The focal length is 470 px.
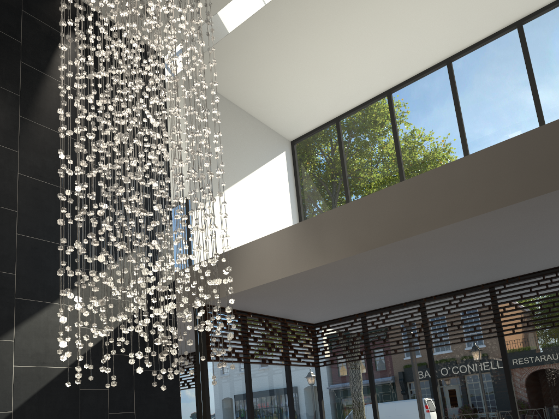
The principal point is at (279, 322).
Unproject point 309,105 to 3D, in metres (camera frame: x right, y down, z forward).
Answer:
(0.44, -3.22, 6.96)

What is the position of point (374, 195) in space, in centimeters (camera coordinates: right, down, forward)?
(83, -111, 412)

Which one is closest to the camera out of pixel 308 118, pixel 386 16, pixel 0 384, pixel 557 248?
pixel 0 384

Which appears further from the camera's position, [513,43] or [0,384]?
[513,43]

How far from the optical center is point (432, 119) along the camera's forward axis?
20.8ft

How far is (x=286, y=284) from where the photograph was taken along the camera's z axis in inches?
193

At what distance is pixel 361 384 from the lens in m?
6.59

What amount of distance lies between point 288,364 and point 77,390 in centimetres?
296

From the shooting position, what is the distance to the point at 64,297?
417 cm

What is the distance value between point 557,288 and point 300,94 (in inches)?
168

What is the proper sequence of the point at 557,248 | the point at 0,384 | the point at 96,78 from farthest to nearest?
the point at 96,78, the point at 557,248, the point at 0,384

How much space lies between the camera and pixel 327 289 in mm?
5233

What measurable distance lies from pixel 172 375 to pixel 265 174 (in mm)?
4653

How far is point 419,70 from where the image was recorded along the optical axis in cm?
645

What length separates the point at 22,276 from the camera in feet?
12.8

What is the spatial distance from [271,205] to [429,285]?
276cm

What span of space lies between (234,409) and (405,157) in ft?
13.6

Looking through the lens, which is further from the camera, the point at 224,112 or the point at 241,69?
the point at 224,112

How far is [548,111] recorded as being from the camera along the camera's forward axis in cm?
546

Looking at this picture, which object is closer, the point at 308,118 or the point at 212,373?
the point at 212,373

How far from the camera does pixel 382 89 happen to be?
6.78 m

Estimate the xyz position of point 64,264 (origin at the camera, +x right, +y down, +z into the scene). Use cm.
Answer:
(-146, -39, 319)

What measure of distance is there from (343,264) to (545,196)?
5.62ft
